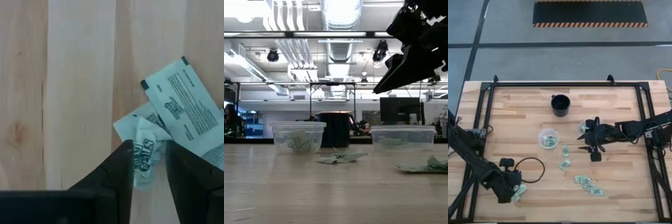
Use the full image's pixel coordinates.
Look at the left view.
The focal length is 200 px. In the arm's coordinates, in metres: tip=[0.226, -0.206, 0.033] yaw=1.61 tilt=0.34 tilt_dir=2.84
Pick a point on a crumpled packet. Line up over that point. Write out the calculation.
Crumpled packet: at (145, 149)
Spot straight below the gripper: (145, 144)
Error right in the picture ≈ 0.000 m
Error up in the picture ≈ -0.004 m
Picture right, in the arm's axes = (cos(yaw), sin(yaw)) = (cos(1.61), sin(1.61)) = (-0.039, 0.999)
Picture up, in the arm's axes = (-sin(yaw), cos(yaw)) = (-0.999, -0.039)
Move = error right * picture right + error up * picture up = 0.000 * (-0.039, 0.999) + (-0.004) * (-0.999, -0.039) = (0.004, 0.000) m
Goal = tip + move = (0.226, -0.206) + (0.004, 0.000) = (0.230, -0.206) m
Length of the move = sqrt(0.004^2 + 0.000^2) = 0.004 m
Lined up to begin with (within 0.02 m)? 0.004 < 0.02, so yes
